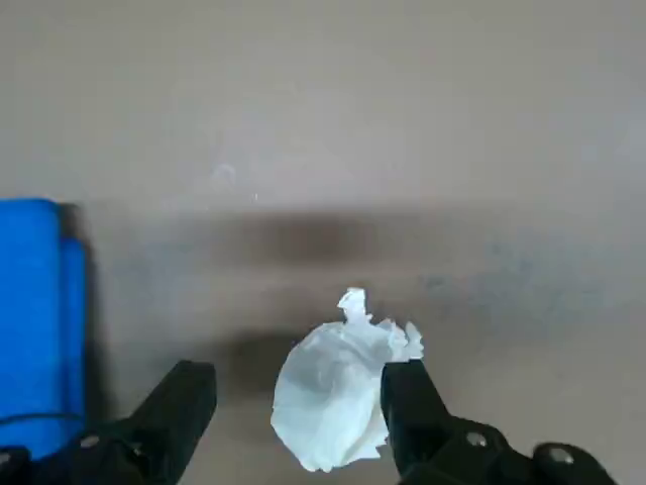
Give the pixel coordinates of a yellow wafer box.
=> I can't spot any yellow wafer box.
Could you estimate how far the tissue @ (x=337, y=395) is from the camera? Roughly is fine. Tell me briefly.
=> It's 19 centimeters away.
